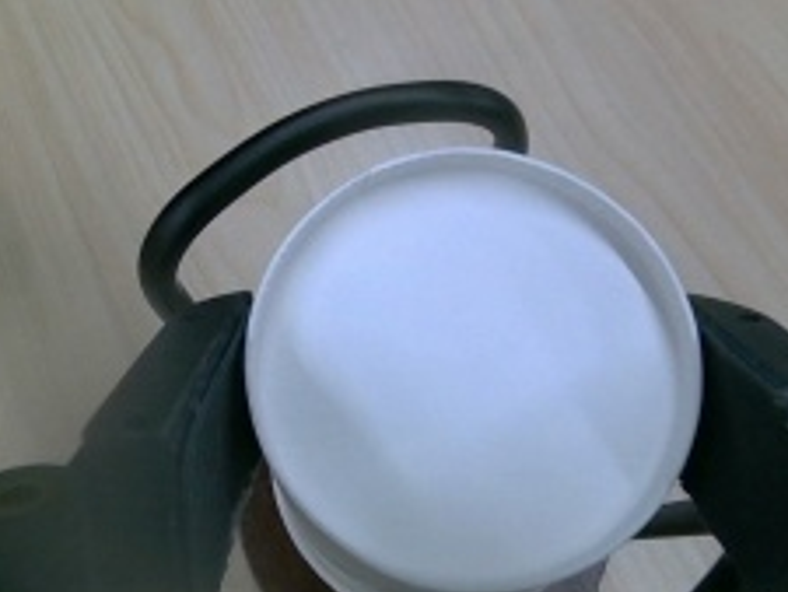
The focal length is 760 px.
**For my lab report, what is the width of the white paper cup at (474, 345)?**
4.9 centimetres

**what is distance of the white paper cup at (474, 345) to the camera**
8.4 centimetres

